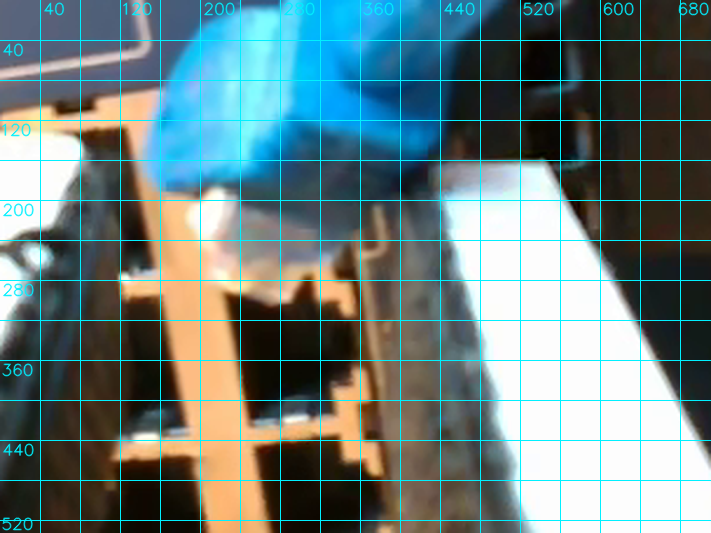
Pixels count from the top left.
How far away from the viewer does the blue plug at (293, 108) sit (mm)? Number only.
89
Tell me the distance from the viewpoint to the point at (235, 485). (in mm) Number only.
121
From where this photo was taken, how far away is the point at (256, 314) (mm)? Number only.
119
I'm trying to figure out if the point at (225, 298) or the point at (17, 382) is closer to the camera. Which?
point at (17, 382)
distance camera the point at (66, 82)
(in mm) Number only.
110
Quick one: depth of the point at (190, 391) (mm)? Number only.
119
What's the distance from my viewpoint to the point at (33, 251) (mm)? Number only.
88
